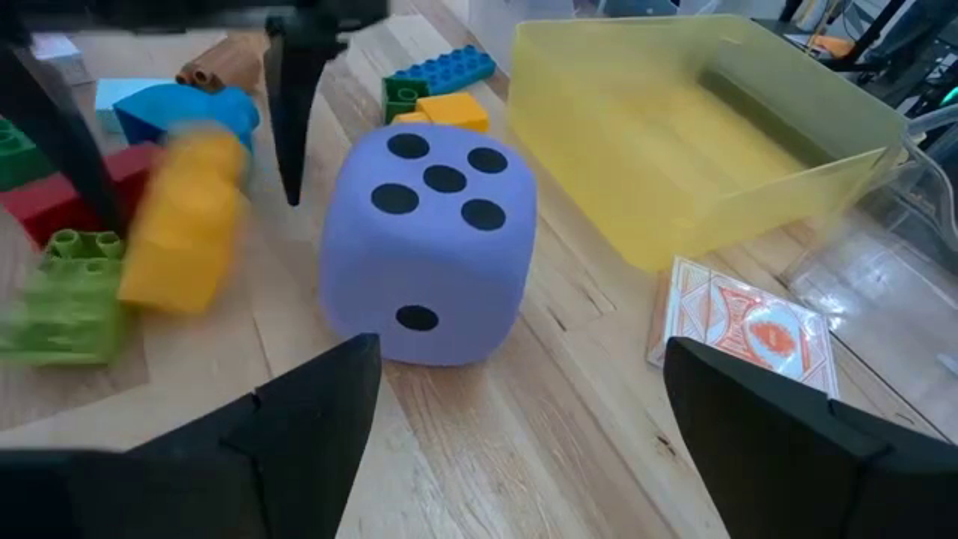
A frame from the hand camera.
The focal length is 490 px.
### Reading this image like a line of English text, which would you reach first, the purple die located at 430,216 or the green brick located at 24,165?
The green brick

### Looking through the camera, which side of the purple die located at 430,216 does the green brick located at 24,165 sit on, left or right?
Left

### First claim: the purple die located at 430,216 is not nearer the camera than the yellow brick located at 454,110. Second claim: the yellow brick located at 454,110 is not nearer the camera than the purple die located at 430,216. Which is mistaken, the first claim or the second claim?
The first claim

